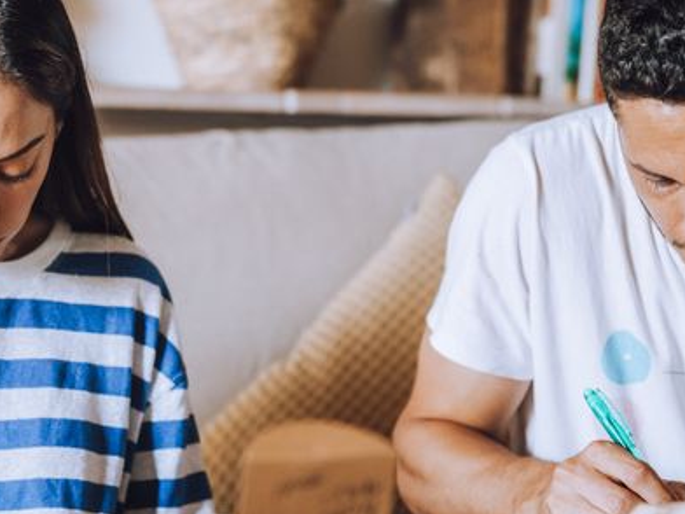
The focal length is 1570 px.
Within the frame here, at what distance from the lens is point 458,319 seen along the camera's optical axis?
1.60 metres

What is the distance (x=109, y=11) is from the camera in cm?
249

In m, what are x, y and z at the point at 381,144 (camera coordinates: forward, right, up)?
(2.27, 0.06, 0.16)

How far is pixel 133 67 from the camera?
2507mm

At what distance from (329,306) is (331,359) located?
9 centimetres

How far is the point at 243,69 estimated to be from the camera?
7.88 ft

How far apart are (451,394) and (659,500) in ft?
1.29

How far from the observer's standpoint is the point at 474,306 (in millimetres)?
1606

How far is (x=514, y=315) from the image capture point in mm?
1614

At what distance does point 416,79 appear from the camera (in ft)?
8.55

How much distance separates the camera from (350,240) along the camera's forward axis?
216cm

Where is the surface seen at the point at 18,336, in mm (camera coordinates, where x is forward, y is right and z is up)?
(1493, -308, -76)

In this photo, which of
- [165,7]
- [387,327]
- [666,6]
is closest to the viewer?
[666,6]

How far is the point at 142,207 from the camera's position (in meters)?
2.07

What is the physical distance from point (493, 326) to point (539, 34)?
1100 millimetres

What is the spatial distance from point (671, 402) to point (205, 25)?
1092 millimetres

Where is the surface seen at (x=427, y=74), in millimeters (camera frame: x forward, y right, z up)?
(2594, 140, 301)

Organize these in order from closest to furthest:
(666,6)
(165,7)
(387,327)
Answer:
(666,6) → (387,327) → (165,7)

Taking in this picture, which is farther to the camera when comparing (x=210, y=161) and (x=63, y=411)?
(x=210, y=161)

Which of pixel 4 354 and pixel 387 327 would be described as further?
pixel 387 327

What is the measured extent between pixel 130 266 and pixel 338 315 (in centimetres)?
52

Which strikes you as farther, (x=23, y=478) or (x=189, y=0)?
(x=189, y=0)

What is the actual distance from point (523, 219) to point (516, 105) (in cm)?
94
